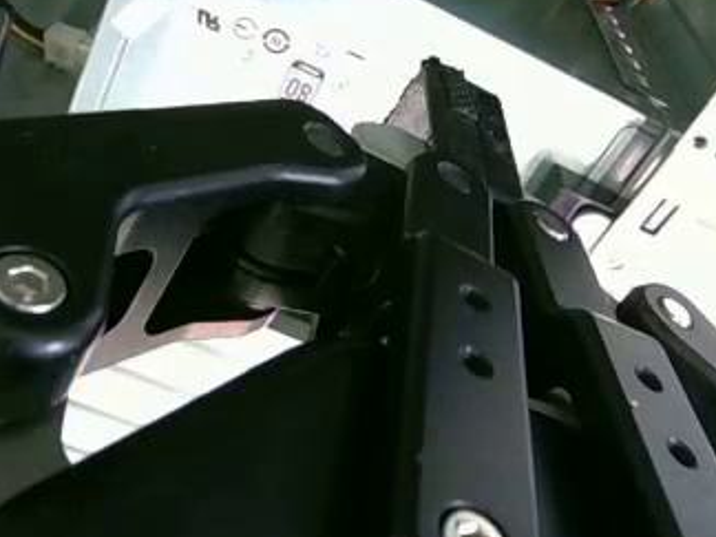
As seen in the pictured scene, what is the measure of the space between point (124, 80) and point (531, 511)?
0.595 ft

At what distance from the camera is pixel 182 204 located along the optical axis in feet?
0.31

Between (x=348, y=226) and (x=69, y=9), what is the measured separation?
252mm

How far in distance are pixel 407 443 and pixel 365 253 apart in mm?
45

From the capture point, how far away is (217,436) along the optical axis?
0.244 feet

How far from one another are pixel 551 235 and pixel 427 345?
47 millimetres

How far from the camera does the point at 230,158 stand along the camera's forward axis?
0.10 meters

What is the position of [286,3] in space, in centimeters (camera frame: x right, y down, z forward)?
(-1.7, -6.4, 20.6)

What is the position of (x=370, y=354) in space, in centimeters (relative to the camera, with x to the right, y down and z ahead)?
(0.1, 0.8, 8.9)

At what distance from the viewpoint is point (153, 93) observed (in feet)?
0.73

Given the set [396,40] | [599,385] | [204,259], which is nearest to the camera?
[599,385]

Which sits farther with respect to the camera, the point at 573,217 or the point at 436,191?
the point at 573,217

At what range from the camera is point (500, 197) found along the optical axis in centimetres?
12.7

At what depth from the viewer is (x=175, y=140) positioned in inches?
3.87

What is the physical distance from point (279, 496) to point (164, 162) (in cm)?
4.0

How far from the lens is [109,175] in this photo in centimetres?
8.9

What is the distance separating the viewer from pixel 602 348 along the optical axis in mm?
94

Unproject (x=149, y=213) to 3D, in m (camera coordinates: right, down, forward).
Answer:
(-0.021, -0.006, 0.090)

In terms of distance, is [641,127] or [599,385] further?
[641,127]

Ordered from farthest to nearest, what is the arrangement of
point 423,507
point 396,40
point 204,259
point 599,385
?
point 396,40 → point 204,259 → point 599,385 → point 423,507

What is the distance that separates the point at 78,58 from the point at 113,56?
0.08 m

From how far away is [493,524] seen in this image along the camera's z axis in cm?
6.7

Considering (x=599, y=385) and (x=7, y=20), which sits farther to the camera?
(x=7, y=20)
